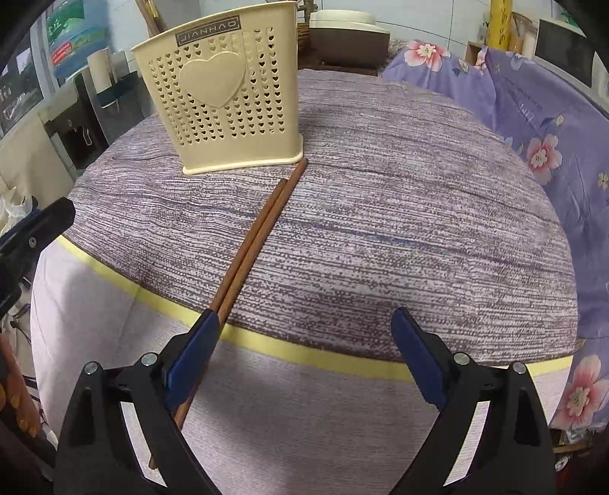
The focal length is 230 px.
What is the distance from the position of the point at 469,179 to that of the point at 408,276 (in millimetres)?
151

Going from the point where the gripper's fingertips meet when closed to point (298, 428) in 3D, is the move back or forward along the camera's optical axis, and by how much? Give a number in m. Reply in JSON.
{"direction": "back", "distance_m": 0.034}

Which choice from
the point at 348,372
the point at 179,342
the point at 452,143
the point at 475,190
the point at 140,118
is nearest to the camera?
the point at 179,342

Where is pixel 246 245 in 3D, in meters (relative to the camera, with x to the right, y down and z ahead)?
(-0.041, 0.000, 0.161)

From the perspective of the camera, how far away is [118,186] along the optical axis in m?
0.229

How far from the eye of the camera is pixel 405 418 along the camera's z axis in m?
0.093

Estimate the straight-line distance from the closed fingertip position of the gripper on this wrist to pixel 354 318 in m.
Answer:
0.028

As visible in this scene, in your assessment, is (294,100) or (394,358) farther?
(294,100)

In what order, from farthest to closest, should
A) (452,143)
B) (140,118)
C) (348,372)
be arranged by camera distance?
1. (140,118)
2. (452,143)
3. (348,372)

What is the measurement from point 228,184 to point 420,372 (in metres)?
0.203

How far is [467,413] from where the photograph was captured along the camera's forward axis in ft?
0.134

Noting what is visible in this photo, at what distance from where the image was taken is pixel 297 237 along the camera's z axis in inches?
6.55

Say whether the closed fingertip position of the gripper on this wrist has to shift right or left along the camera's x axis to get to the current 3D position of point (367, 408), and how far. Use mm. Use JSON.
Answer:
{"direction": "right", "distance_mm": 32}

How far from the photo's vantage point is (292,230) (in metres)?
0.170

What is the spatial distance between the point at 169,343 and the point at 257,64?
7.36 inches

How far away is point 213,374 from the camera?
113 mm

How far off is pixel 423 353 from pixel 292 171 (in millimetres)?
185

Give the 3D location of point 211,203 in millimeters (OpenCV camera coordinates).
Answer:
(-83, -37, 192)

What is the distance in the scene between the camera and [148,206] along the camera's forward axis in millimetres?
199

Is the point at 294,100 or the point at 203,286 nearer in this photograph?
the point at 203,286

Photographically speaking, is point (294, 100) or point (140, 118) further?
point (140, 118)

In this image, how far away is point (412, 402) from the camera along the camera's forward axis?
9.7 centimetres

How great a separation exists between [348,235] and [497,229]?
146 millimetres

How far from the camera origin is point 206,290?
144 mm

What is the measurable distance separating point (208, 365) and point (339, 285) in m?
0.094

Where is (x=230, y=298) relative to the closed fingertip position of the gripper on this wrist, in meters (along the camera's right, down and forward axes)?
(-0.047, -0.004, 0.009)

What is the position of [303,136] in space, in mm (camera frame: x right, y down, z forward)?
(-2, -126, 249)
